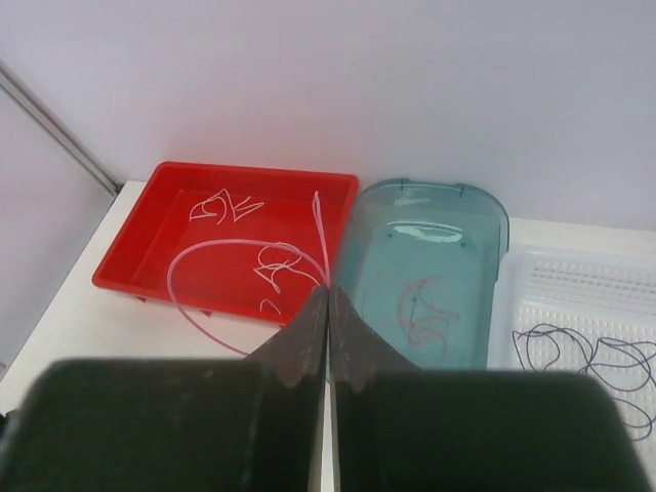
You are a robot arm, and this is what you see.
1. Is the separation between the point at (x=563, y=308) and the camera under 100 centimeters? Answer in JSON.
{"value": true}
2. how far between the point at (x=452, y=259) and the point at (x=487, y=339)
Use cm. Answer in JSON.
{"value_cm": 18.9}
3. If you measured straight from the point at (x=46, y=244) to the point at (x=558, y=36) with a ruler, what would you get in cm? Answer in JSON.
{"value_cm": 98.3}
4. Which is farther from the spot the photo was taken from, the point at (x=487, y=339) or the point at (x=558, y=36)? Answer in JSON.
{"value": "point at (x=487, y=339)"}
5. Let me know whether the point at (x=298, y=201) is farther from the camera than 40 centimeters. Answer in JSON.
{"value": true}
